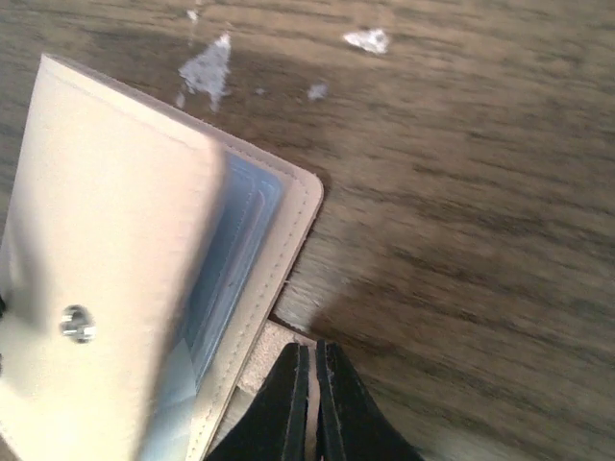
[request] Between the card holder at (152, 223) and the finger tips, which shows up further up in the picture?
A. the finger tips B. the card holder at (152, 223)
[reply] B
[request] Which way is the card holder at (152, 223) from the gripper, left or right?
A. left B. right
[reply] A
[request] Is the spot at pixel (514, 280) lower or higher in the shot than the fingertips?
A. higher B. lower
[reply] A
